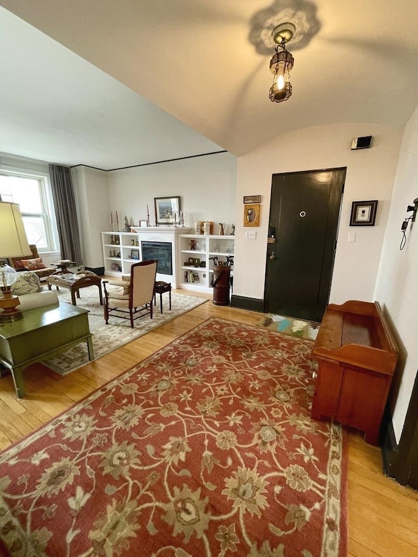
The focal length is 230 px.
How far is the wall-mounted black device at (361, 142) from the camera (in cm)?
262.1
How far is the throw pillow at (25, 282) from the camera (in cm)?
257.2
